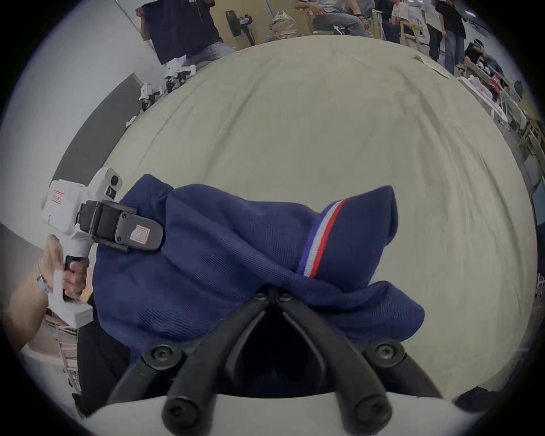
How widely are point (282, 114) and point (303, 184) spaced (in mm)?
111

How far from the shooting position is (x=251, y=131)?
0.175m

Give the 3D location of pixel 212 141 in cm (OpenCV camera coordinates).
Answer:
(-8.2, -10.5, 19.5)

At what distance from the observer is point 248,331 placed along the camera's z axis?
0.211ft

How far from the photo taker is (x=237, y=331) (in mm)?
61

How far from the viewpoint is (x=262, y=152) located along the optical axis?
0.156 meters

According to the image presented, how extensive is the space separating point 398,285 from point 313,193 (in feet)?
0.309

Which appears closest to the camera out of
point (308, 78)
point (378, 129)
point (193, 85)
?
point (378, 129)

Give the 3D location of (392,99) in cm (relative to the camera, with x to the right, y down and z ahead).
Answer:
(16.3, -16.1, 13.7)

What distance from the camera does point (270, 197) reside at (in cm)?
13.4

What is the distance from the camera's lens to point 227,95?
0.251 meters

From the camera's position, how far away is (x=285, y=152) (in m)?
0.147

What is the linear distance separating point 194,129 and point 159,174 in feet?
0.312

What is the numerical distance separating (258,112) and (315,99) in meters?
0.080

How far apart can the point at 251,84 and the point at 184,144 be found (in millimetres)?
176

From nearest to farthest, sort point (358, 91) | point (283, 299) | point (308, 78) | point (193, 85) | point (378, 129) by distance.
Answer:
point (283, 299)
point (378, 129)
point (358, 91)
point (308, 78)
point (193, 85)

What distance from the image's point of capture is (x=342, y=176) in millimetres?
121

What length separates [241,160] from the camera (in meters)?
0.160

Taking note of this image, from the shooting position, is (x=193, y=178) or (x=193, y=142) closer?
(x=193, y=178)

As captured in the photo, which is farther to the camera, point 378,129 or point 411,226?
point 378,129

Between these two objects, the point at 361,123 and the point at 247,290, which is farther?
the point at 361,123

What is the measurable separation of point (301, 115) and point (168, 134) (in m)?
0.286

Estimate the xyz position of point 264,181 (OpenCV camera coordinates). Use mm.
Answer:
(-7, -33, 142)
